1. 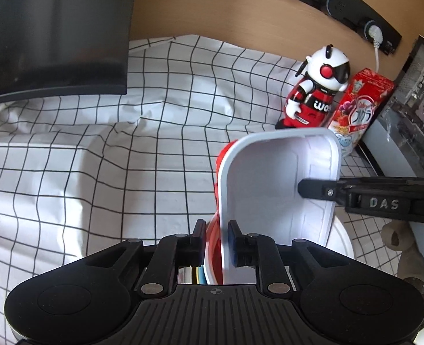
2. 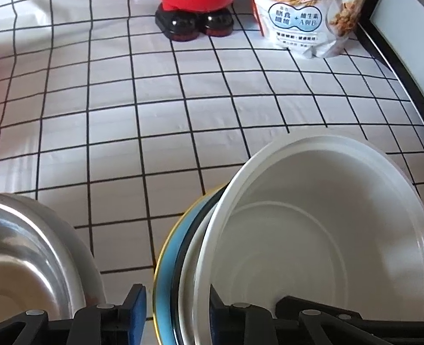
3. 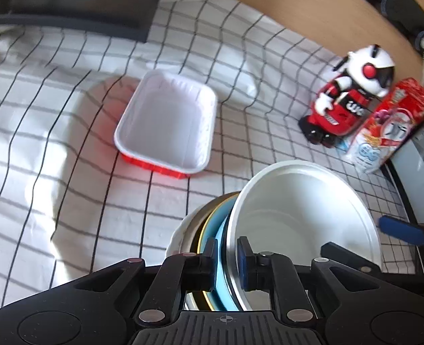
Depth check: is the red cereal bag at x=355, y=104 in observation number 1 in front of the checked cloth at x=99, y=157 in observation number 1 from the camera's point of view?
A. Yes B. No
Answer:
B
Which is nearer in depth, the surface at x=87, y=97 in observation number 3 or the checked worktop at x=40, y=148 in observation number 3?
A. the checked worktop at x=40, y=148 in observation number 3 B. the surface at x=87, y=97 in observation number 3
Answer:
A
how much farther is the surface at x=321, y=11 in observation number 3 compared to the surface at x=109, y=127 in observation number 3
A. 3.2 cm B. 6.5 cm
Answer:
B
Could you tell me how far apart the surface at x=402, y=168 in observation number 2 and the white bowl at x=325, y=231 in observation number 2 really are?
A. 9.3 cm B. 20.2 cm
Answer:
B
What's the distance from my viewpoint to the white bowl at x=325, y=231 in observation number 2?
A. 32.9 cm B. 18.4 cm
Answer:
B
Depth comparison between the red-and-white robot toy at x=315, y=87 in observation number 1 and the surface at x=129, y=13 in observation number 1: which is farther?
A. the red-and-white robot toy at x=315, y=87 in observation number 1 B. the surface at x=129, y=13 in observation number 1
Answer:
A
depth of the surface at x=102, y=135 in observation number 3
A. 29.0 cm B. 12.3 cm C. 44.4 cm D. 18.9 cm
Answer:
A
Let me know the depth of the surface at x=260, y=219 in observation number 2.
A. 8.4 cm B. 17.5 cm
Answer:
B
